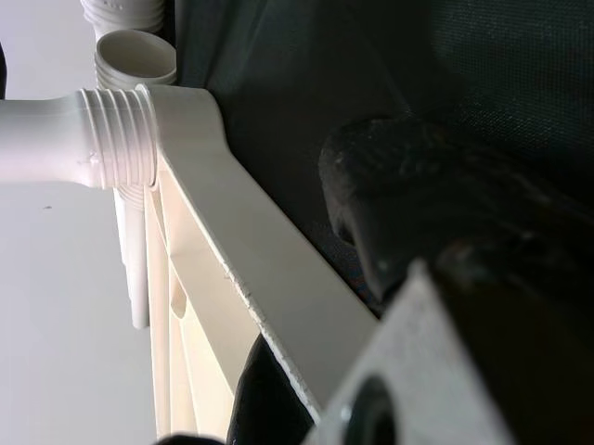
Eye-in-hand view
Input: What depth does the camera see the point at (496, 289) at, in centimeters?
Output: 7.4 centimeters
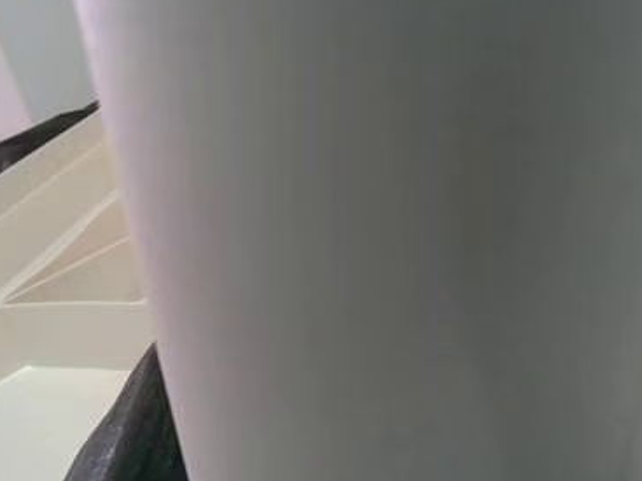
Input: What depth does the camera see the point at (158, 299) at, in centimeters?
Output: 5.9 centimeters
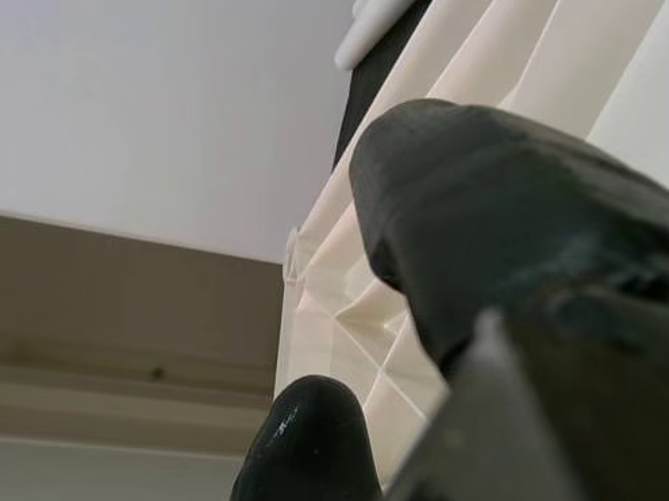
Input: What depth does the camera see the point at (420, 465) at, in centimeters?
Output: 7.7 centimeters
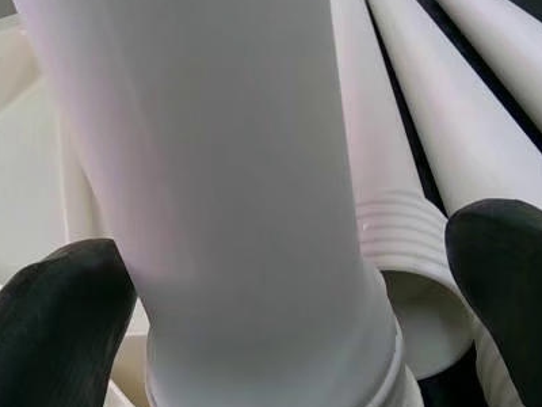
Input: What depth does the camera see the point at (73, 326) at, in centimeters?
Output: 7.5 centimeters
